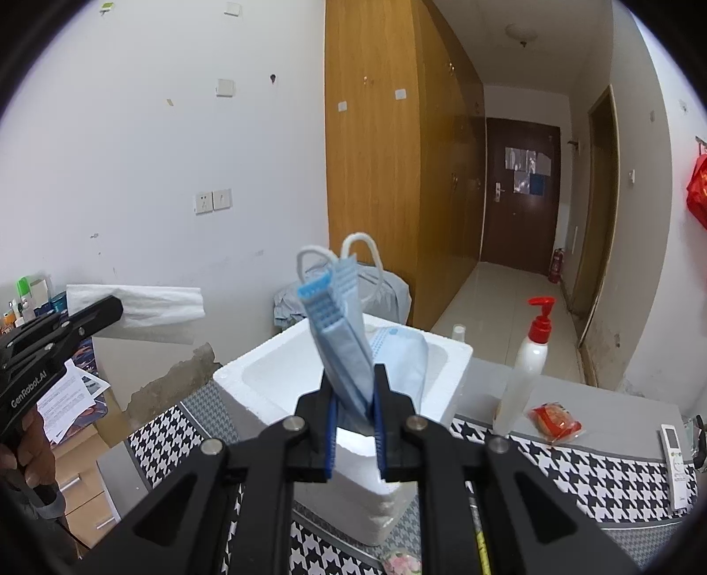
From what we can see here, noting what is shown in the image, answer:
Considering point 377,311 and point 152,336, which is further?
point 377,311

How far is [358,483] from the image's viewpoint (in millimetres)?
126

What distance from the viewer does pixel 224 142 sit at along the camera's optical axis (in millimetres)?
911

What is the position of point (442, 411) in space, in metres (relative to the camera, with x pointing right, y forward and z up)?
(0.062, 0.172, -0.077)

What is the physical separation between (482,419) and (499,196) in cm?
352.5

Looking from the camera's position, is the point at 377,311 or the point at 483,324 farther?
the point at 483,324

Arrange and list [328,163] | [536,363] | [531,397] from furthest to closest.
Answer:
[328,163]
[531,397]
[536,363]

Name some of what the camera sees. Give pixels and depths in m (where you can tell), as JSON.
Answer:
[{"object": "tissue", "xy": [146, 308], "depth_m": 0.163}, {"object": "houndstooth cloth", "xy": [575, 460]}, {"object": "red-pump bottle", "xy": [530, 354], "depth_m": 0.260}, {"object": "red packet", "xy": [555, 420], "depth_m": 0.281}, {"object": "foam box", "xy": [274, 376], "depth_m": 0.251}, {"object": "remote", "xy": [674, 451]}]

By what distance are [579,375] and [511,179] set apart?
2620 mm

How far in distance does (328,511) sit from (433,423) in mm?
193

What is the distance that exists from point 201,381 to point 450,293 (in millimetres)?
2000

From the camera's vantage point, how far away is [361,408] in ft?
0.307

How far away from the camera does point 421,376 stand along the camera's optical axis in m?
0.154

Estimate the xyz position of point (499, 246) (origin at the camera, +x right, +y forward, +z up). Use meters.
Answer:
(1.975, 3.242, 0.745)

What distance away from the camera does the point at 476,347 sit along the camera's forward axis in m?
1.733

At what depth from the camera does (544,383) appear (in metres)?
0.381

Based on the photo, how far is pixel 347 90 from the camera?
118.2cm

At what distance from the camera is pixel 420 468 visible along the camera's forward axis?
64 millimetres
